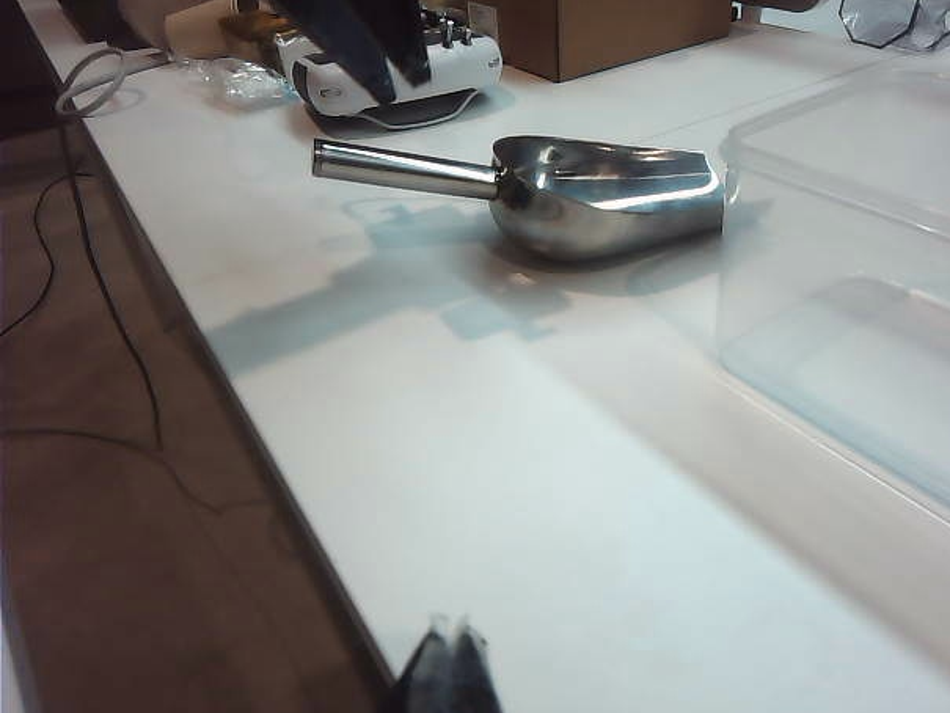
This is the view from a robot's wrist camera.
**Question:** Check the distance from my fingertips to the scoop. Round it.
**Answer:** It's 32 cm.

**Question:** How far apart are the jaw tips and the box at (864, 278)? Round it.
**Answer:** That's about 24 cm.

